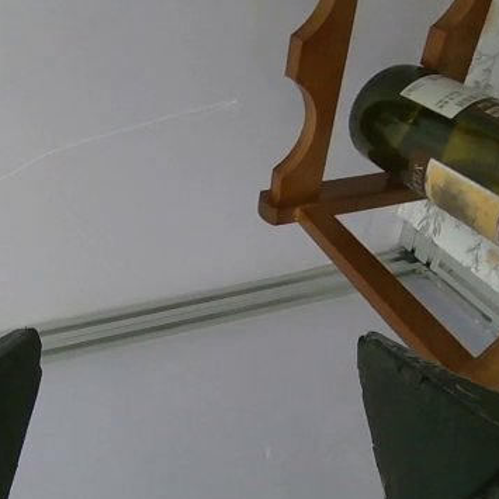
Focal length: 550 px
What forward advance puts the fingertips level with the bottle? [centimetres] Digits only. 18.0
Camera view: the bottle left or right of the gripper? right
